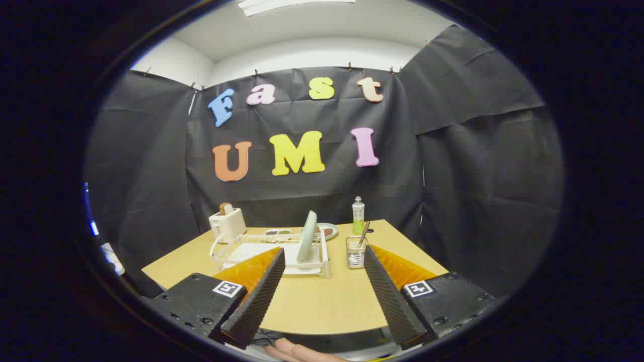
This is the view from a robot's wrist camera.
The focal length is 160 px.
Q: The white toaster located at <227, 222> — depth? Answer in inches. A rough figure will do.
A: 26 inches
Q: Which has the lower depth value, the wooden table located at <322, 301> or the green bottle located at <357, 215>?
A: the wooden table
Q: Which of the spot at pixel <409, 244> and the spot at pixel <428, 259> is at the greater distance from the camera?
A: the spot at pixel <409, 244>
Q: So is the spot at pixel <421, 230> further from the camera than 20 inches, would you say? Return a boolean.
A: true
Q: Figure out whether the spot at pixel <204, 225> or the spot at pixel <415, 251> is nearer the camera.
A: the spot at pixel <415, 251>
Q: I'd like the distance from the camera to the spot at pixel <404, 215>. Answer in inches. A rough figure will do.
A: 41 inches
